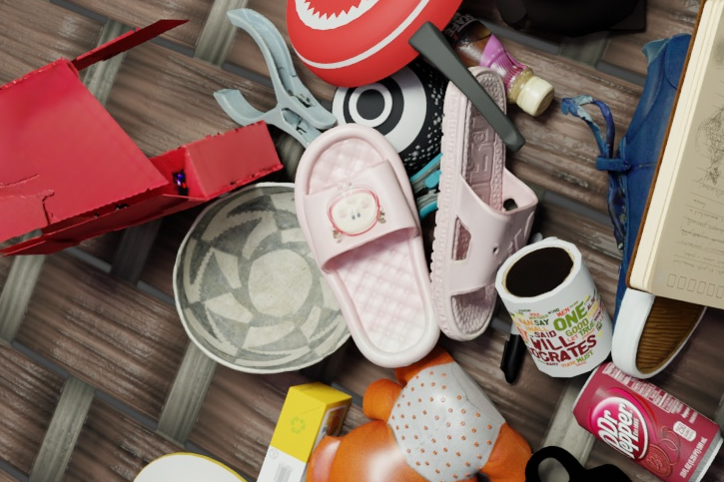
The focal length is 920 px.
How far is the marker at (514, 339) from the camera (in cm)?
83.2
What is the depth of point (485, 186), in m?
0.761
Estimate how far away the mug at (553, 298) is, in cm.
78.1
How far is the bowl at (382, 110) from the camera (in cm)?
86.6
